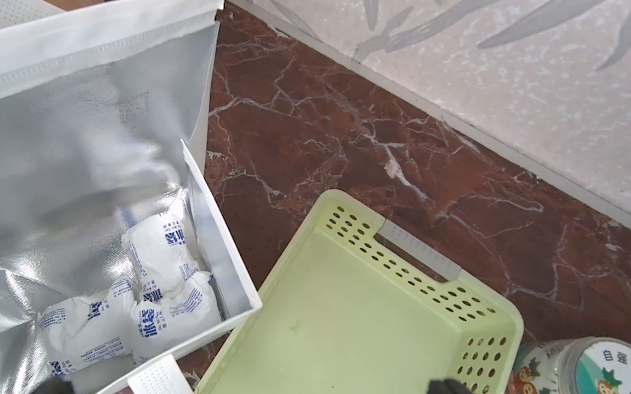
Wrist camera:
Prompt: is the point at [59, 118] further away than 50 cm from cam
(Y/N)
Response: N

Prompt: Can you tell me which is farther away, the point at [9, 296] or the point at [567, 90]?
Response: The point at [567, 90] is more distant.

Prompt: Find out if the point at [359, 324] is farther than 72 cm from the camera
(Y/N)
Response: N

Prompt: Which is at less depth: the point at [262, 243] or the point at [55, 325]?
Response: The point at [55, 325] is in front.

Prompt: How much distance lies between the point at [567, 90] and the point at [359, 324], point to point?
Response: Straight line: 35.0 cm.

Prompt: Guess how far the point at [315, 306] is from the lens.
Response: Looks like 42.3 cm.

